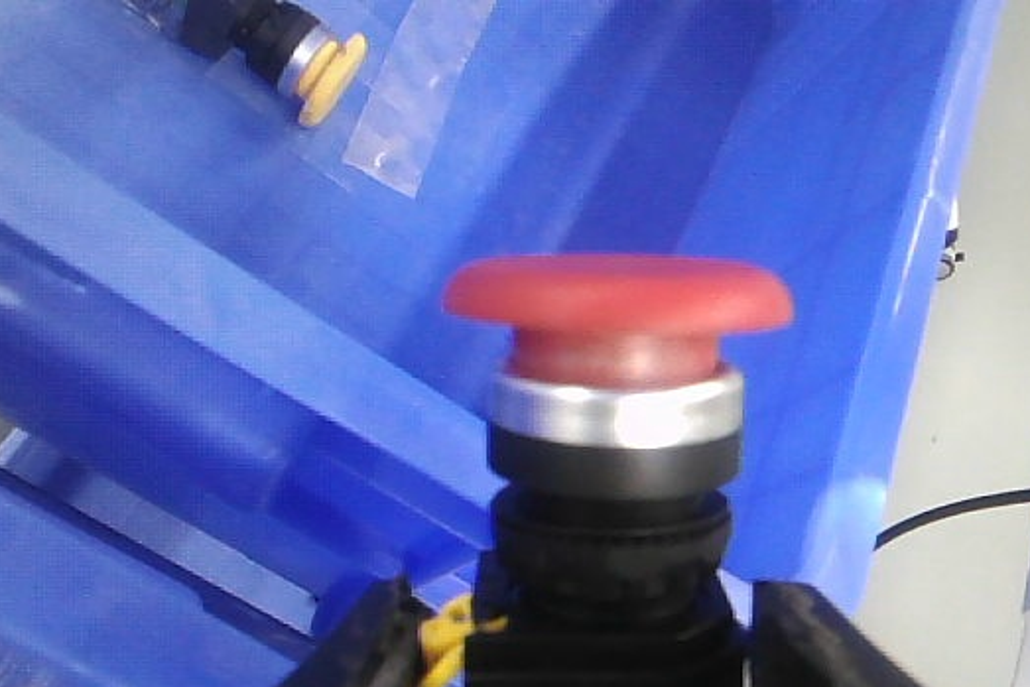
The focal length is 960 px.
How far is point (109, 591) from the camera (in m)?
0.139
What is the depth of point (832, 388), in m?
0.235
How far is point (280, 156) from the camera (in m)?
0.361
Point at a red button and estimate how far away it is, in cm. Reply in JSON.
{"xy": [625, 323], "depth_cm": 9.3}
